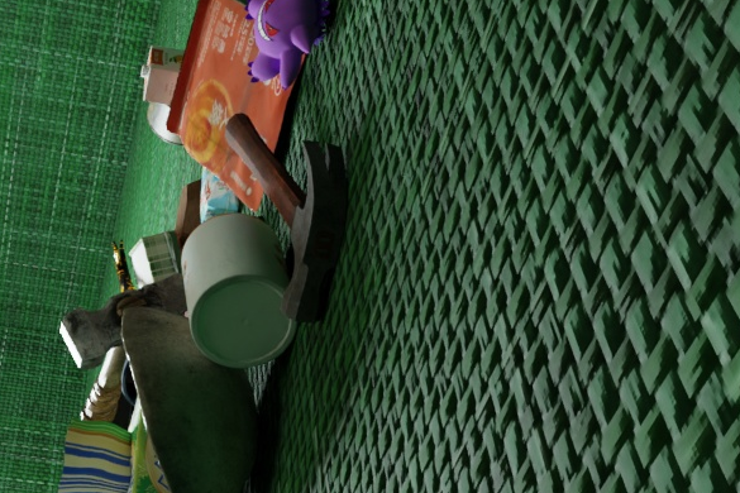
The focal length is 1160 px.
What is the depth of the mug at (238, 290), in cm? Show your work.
Opposite edges: (238, 213), (238, 368)
Real size ~ 11.9 cm
Apparent size = 368 - 213 = 155 px
Distance = focal length * real size / apparent size = 1160 * 11.9 / 155 = 89.1 cm
